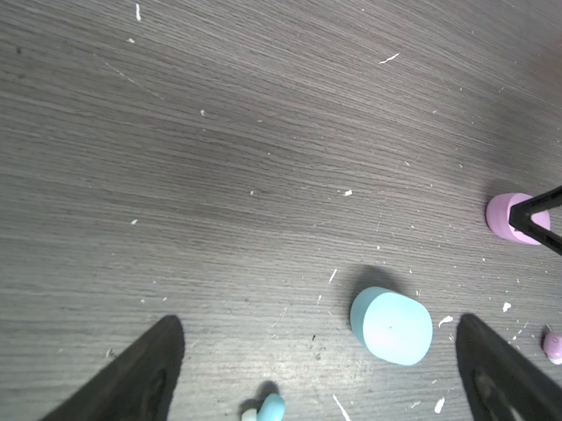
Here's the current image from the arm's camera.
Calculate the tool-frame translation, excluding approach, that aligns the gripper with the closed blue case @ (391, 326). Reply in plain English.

It's 5.1cm right and 8.1cm down.

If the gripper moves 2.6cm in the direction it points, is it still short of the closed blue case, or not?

Yes

